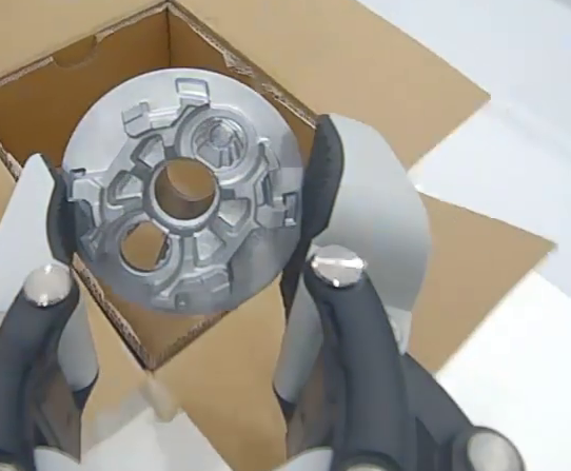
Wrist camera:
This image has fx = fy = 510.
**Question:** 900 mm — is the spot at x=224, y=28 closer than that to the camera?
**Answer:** Yes.

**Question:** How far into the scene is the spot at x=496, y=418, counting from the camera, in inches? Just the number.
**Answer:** 19.6

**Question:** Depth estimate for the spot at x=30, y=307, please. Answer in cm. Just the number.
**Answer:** 8.7

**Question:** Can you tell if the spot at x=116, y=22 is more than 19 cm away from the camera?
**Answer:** Yes.

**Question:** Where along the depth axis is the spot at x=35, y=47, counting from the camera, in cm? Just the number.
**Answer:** 42.7

